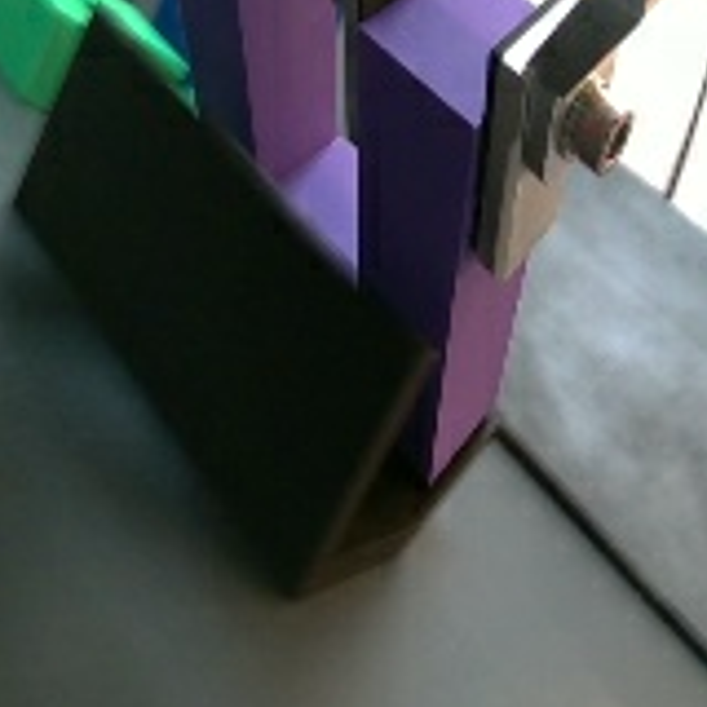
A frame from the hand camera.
Query: Which has the larger distance to the camera, the spot at column 342, row 629 or the spot at column 634, row 589?
Result: The spot at column 634, row 589.
Query: How far is the spot at column 413, row 227 from me, looking through this camera? I need it in metres.
Result: 0.143 metres.
Query: Work out which of the spot at column 320, row 342 and the spot at column 656, row 421 is closer to the camera.
Result: The spot at column 320, row 342.
Query: Can you tell if the spot at column 466, row 134 is closer to the camera than the spot at column 691, row 404?
Result: Yes.
Query: What's the length of the vector from the spot at column 320, row 342 to the spot at column 466, row 134? I need it in metres.
Result: 0.047 metres.
